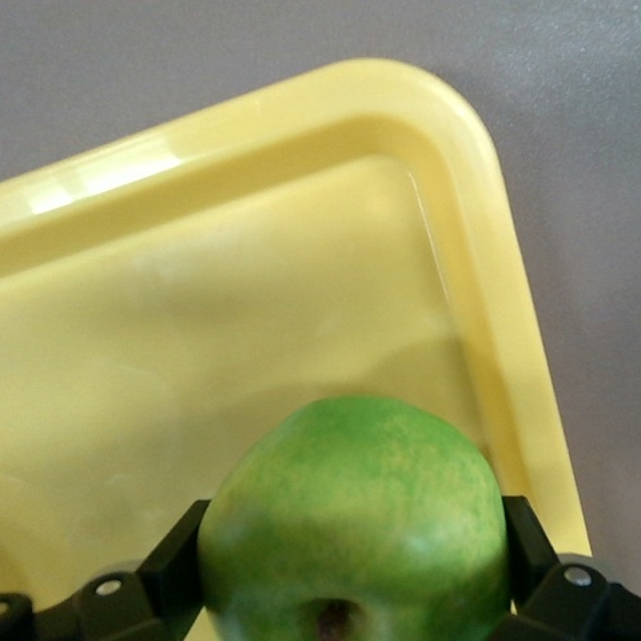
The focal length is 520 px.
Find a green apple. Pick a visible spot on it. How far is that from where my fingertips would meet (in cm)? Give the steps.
Where the fingertips would meet: at (361, 510), depth ~ 16.4 cm
Green apple: at (355, 528), depth ~ 11.1 cm
Forward = object depth - fingertip depth = 11.1 - 16.4 = -5.3 cm
Right of the fingertips ~ 0.2 cm
Down from the fingertips ~ -1.5 cm
Total distance = sqrt(forward**2 + right**2 + down**2) = sqrt((-5.3)**2 + 0.2**2 + (-1.5)**2) = 5.5 cm
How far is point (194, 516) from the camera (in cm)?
13.8
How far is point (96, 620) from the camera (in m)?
0.096
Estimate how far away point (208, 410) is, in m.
0.196
